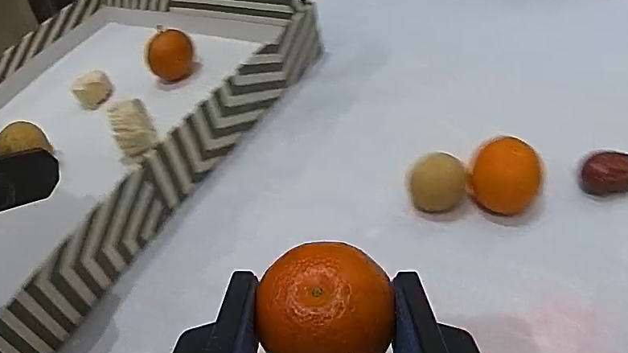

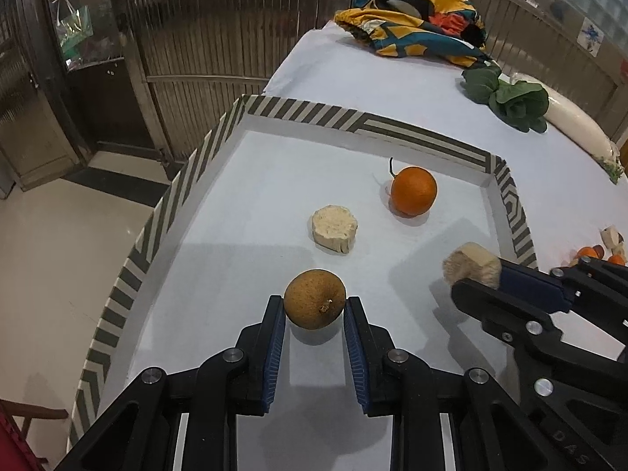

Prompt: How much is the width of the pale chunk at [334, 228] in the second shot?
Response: A grasp on the pale chunk at [334, 228] in the second shot requires a jaw opening of about 2.8 cm.

